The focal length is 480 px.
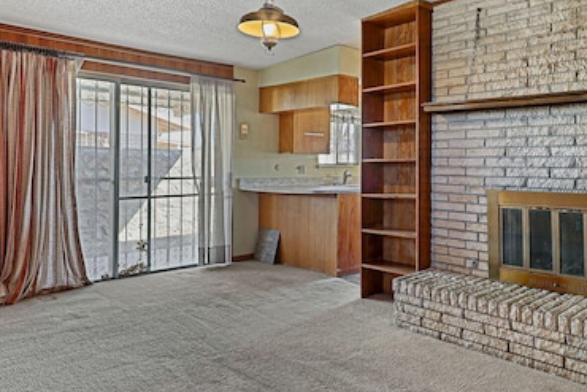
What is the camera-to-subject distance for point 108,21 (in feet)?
14.9

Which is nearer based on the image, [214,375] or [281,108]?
[214,375]

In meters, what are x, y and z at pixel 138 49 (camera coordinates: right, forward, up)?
(-1.71, 5.57, 1.66)

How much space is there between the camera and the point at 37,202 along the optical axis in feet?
16.1

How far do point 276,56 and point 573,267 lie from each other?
4.17 m

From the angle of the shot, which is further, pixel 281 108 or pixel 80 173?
pixel 281 108

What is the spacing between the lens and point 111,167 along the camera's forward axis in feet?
18.0

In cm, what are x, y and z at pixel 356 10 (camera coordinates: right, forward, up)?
(57, 415, 167)

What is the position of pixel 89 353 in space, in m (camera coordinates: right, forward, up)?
(-1.31, 3.42, -1.02)

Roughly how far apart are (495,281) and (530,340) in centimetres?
72

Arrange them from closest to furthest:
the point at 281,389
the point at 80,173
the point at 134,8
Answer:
the point at 281,389 → the point at 134,8 → the point at 80,173

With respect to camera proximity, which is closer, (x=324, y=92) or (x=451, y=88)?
(x=451, y=88)

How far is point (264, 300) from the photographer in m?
4.52

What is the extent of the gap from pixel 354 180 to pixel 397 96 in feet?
8.71

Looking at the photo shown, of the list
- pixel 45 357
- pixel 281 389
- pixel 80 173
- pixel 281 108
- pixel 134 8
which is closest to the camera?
pixel 281 389

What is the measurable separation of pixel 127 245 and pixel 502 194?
13.5 ft

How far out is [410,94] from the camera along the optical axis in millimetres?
4364

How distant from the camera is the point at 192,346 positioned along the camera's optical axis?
11.3 ft

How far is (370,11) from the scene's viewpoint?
13.7 feet

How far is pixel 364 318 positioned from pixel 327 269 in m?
1.75

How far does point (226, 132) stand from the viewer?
6169 mm

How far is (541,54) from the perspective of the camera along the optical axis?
3.19 meters

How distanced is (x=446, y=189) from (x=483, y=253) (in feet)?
2.00
